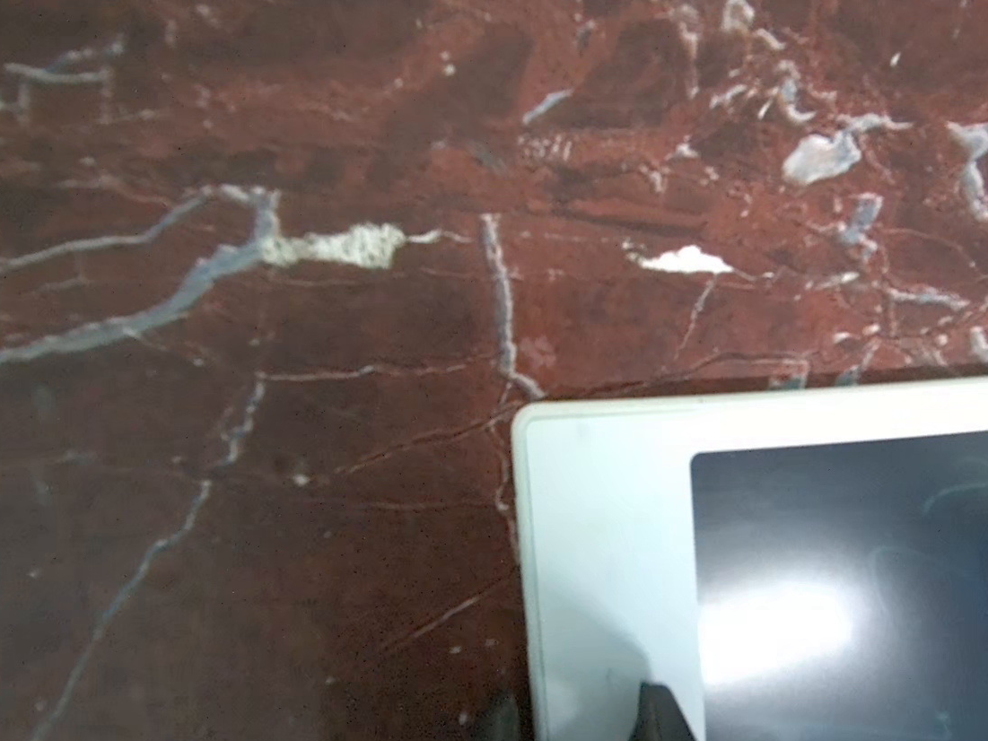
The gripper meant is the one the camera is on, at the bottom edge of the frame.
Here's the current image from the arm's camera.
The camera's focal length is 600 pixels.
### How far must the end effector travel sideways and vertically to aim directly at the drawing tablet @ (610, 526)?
Right: 6 millimetres and up: 25 millimetres.

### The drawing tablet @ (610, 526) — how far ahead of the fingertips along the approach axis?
Approx. 12 millimetres.

